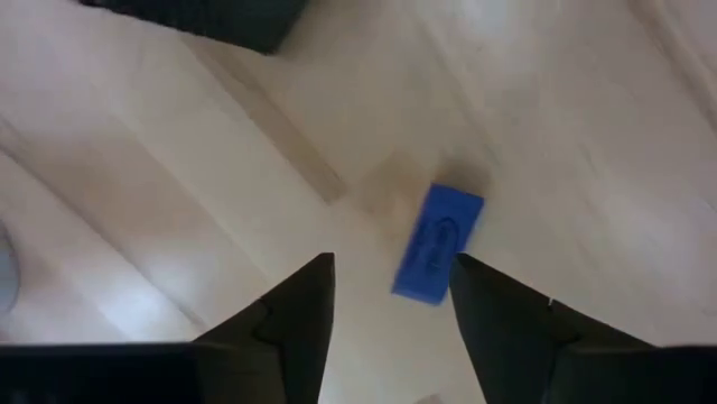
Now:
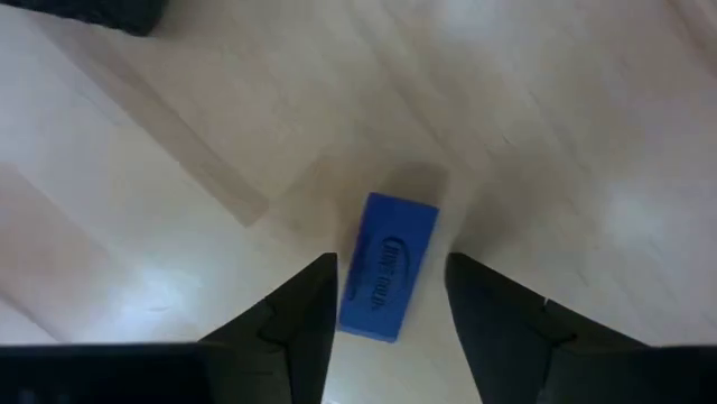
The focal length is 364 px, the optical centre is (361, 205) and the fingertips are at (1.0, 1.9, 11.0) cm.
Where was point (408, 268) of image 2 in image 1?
[457, 242]
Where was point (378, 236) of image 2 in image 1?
[435, 216]
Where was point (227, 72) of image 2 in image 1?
[331, 85]
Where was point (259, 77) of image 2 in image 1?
[354, 90]
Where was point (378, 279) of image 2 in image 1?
[432, 251]
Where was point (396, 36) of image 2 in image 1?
[460, 63]
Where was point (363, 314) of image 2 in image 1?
[421, 277]
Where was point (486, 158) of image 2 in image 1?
[523, 161]
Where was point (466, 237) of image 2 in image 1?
[503, 221]
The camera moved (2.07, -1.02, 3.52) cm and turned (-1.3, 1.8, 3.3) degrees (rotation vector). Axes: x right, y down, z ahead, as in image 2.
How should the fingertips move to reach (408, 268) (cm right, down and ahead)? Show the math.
Match in image 1: (457, 242)
Lens distortion: small
Without the rotation = (457, 242) rotated by (1.3, -1.8, -3.3) degrees = (446, 228)
Disparity in y = 228 - 268 = -40 px
Pixels from centre = 228 - 205 = 23 px
Depth = (focal length * move down - pixels from centre * move ahead) / disparity = (364 * (-1.02) - 23 * 3.52) / (-40) = (-371.28 - 80.96) / (-40) = -452.24 / (-40) = 11.3 cm
Right of the camera = (x - centre x) * depth / focal length = (408 - 361) * 11.3 / 364 = 1.5 cm
Down from the camera = (y - centre y) * depth / focal length = (268 - 205) * 11.3 / 364 = 2.0 cm
From the fingertips = (right, down, depth) - fingertips = (1.5, 2.0, 11.3) - (1.0, 1.9, 11.0) = (0.5, 0.1, 0.3) cm
Is that point where the fingertips would close? yes
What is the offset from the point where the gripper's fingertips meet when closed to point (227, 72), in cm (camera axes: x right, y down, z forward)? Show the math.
Match in image 1: (331, 85)
Lens distortion: small
Without the rotation = (331, 85) rotated by (1.3, -1.8, -3.3) degrees = (312, 78)
Disparity in x = 312 - 227 = 85 px
Pixels from centre = 312 - 361 = -49 px
Depth = (focal length * move right - pixels from centre * move ahead) / disparity = (364 * 2.07 - (-49) * 3.52) / 85 = (753.48 - (-172.48)) / 85 = 925.96 / 85 = 10.9 cm
Right of the camera = (x - centre x) * depth / focal length = (227 - 361) * 10.9 / 364 = -4.0 cm
Down from the camera = (y - centre y) * depth / focal length = (72 - 205) * 10.9 / 364 = -4.0 cm
From the fingertips = (right, down, depth) - fingertips = (-4.0, -4.0, 10.9) - (1.0, 1.9, 11.0) = (-5.0, -5.9, -0.1) cm
Is that point where the fingertips would close? no
